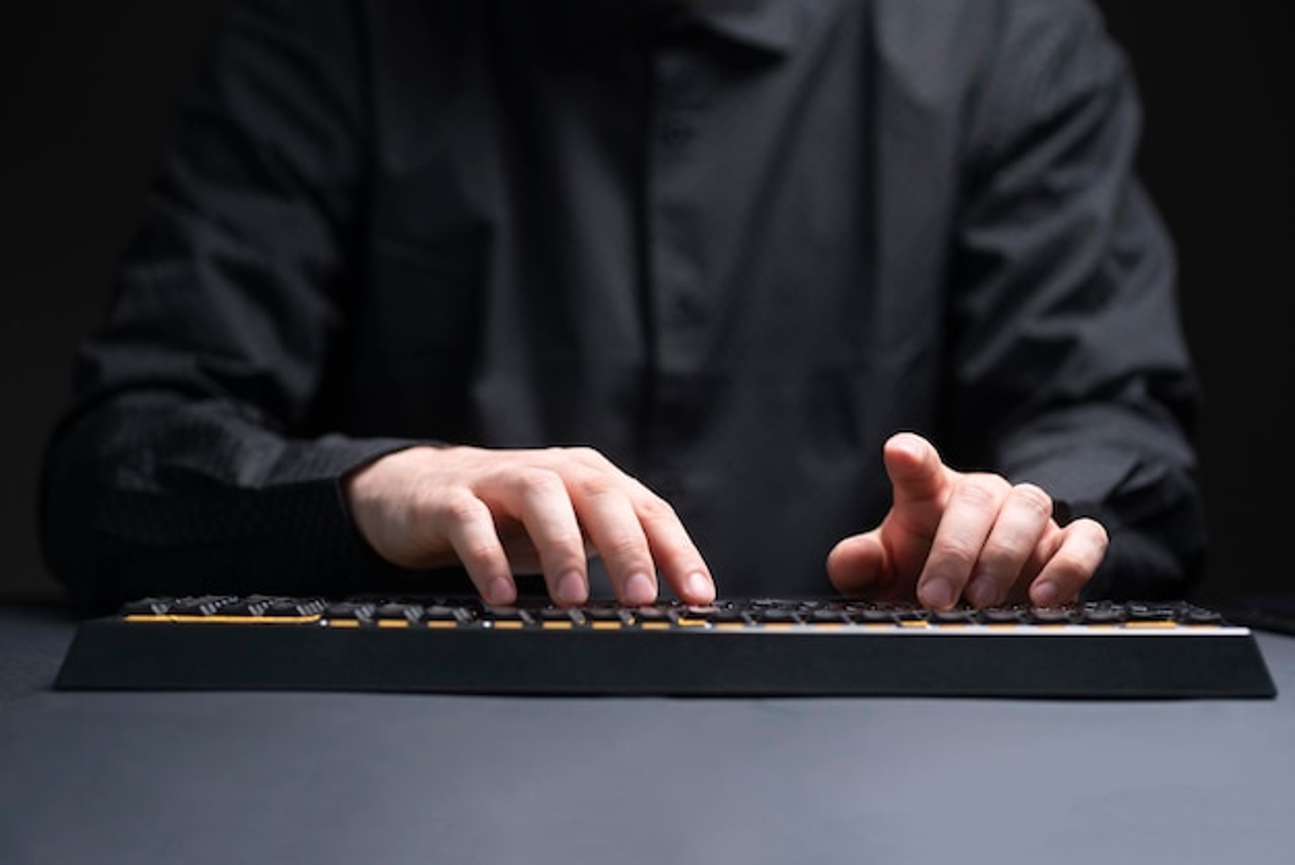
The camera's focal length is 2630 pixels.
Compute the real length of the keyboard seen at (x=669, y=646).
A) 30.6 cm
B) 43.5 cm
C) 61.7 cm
B) 43.5 cm
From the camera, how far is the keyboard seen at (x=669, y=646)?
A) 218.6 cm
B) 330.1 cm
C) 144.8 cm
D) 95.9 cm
D) 95.9 cm
